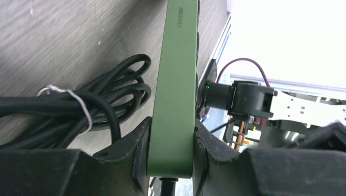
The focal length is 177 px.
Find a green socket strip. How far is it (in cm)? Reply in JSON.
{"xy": [177, 73], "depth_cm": 13.0}
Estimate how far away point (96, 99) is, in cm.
13.3
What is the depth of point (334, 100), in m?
0.60
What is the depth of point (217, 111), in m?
0.66
